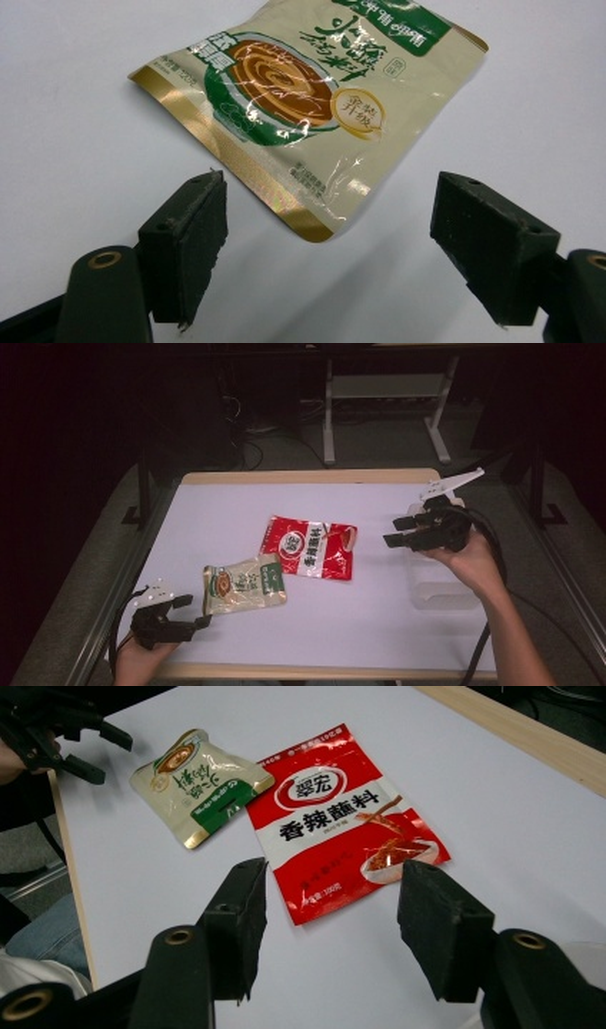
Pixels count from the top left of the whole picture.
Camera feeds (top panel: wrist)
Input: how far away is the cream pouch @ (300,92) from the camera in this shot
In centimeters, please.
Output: That's 14.9 cm.
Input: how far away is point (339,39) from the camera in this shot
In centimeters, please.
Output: That's 18.8 cm.
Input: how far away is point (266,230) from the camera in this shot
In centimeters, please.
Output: That's 12.7 cm.
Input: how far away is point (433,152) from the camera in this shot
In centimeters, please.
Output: That's 16.0 cm.
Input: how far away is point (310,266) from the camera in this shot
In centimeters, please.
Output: That's 12.2 cm.
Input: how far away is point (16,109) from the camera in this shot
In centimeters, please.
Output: That's 14.3 cm.
